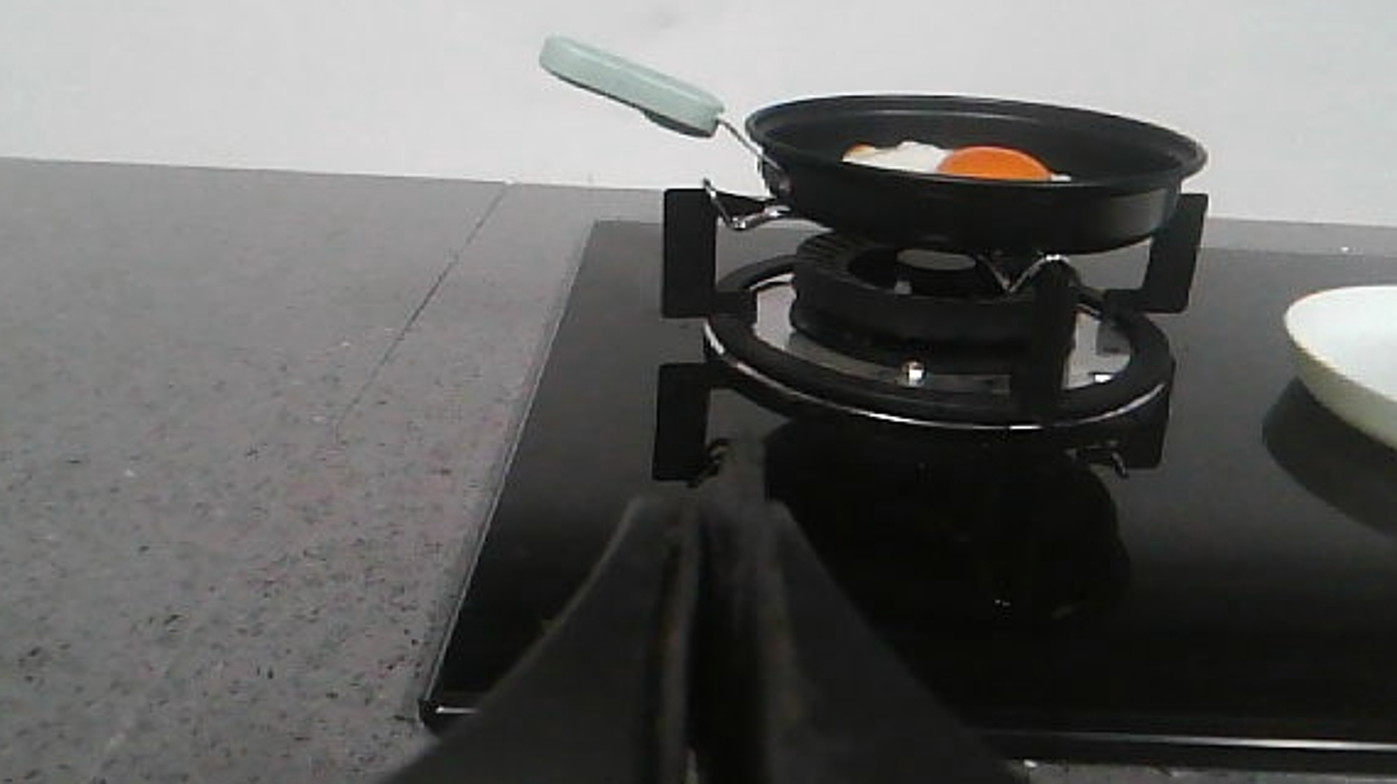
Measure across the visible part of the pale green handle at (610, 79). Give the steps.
Real size: about 6.7 cm
Edges: (543, 52), (727, 126)
Apparent size = sqrt((727 - 543)^2 + (126 - 52)^2) = 198 px
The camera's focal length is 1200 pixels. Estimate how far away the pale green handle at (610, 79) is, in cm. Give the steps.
Depth = focal length * real size / apparent size = 1200 * 6.7 / 198 = 40.6 cm
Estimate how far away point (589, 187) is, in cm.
73.7
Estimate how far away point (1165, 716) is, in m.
0.265
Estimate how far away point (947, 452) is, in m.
0.388
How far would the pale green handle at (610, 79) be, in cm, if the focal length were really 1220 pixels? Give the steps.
Depth = focal length * real size / apparent size = 1220 * 6.7 / 198 = 41.3 cm
